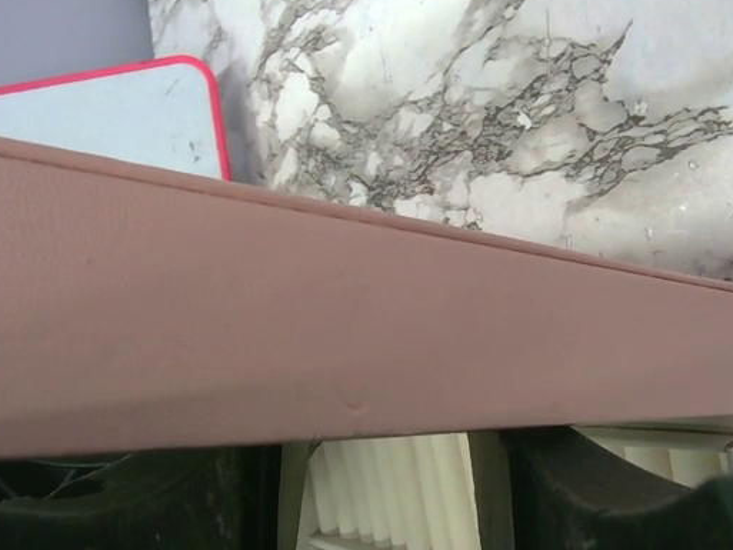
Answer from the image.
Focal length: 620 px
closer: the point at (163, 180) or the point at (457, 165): The point at (163, 180).
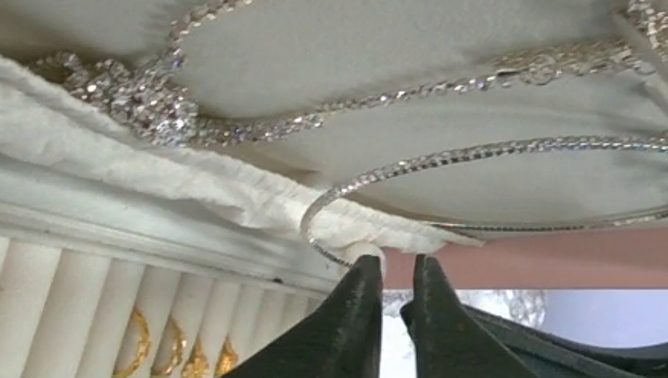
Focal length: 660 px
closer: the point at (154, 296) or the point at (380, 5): The point at (380, 5).
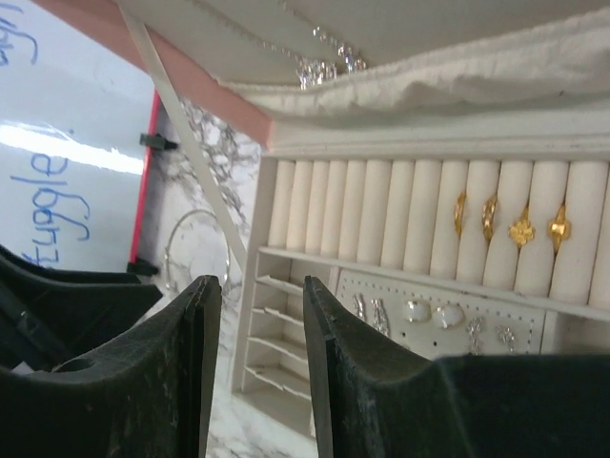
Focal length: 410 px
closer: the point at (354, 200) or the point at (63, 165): The point at (354, 200).
